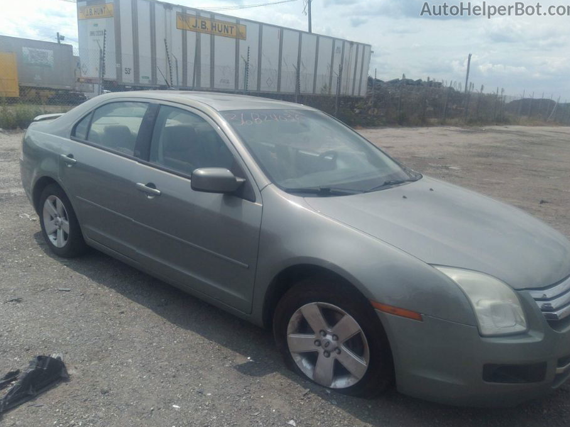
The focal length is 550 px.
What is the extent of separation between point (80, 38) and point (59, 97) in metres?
9.52

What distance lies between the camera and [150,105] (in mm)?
4187

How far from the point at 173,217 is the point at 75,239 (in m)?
1.47

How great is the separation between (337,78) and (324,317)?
71.9ft

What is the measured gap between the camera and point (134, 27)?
16.5 m

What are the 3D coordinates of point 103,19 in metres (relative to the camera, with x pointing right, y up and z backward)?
(-5.41, 5.78, -16.25)

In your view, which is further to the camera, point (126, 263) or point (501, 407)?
point (126, 263)

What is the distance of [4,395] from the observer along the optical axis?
2.86m

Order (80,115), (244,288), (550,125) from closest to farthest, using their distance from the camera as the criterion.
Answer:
1. (244,288)
2. (80,115)
3. (550,125)

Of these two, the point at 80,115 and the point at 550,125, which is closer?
the point at 80,115

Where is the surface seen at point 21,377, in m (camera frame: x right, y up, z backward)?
(-1.43, -0.89, -2.94)

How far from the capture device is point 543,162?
14.8 meters

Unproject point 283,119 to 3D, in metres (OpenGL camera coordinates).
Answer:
(-0.01, 0.71, -4.11)

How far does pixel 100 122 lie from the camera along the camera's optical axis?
4.58 metres

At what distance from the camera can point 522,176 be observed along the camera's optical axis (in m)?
11.7

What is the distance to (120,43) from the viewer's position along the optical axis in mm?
16332

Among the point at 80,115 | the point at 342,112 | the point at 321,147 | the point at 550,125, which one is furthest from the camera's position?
the point at 550,125

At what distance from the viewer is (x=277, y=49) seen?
2192cm

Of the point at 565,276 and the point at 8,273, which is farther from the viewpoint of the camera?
the point at 8,273

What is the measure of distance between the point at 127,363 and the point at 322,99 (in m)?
22.2

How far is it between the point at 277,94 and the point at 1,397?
20.9m

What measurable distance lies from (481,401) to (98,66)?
16.6m

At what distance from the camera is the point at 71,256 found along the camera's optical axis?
15.8ft
